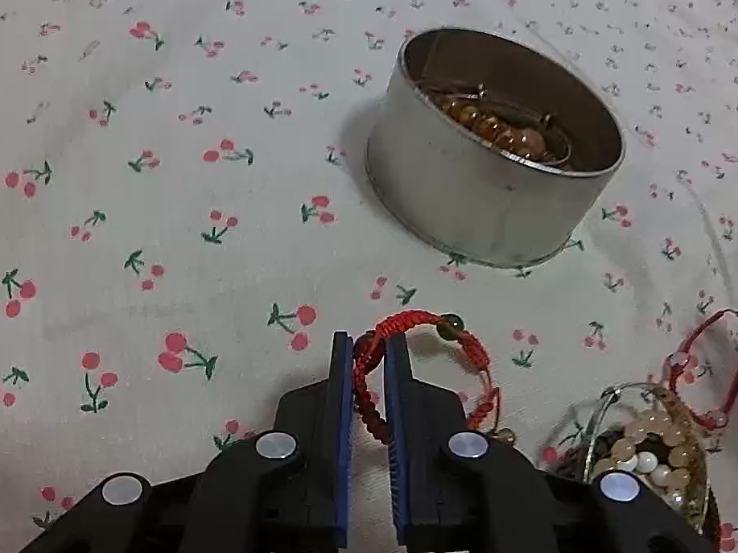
Does the width of the round metal tin exceed 4 centimeters?
[A] Yes
[B] No
=> [A] Yes
Give me the depth of the round metal tin.
[A] 7.3 centimeters
[B] 15.4 centimeters
[C] 32.6 centimeters
=> [B] 15.4 centimeters
